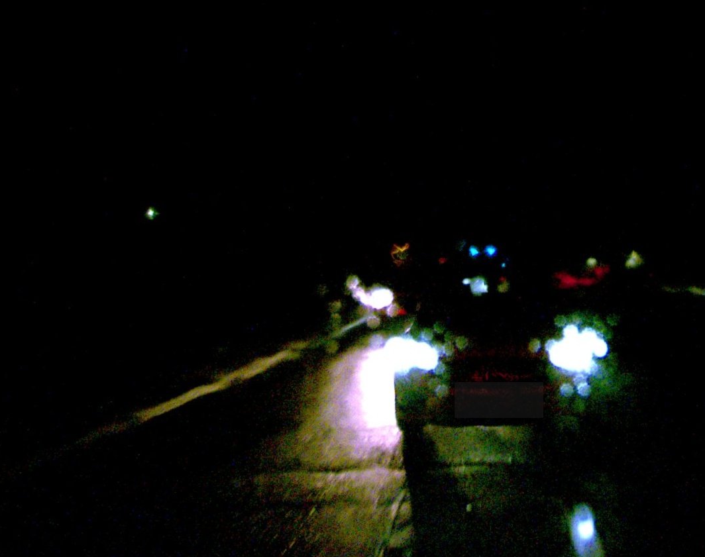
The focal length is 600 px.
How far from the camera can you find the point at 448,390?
4929 mm

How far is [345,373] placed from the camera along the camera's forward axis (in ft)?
34.0

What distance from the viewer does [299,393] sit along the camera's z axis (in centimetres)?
904

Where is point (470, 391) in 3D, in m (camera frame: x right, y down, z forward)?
(1.01, 0.99, 5.15)

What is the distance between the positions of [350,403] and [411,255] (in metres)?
64.5

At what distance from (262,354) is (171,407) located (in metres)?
3.98

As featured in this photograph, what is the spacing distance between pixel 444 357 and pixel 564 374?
1160 millimetres

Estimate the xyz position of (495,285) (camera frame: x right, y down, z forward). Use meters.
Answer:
(1.64, 0.08, 6.82)

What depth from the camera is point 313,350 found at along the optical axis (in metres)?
13.9

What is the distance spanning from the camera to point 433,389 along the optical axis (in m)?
4.94

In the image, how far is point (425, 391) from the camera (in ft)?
16.5

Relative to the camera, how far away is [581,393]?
16.8 ft

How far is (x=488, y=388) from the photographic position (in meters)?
4.75

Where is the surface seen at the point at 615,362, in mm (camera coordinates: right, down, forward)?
(4496, 1470, 9768)

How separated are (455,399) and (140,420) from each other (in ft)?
13.4

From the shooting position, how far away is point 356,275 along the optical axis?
224 feet

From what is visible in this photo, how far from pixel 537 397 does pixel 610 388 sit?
3.40 meters
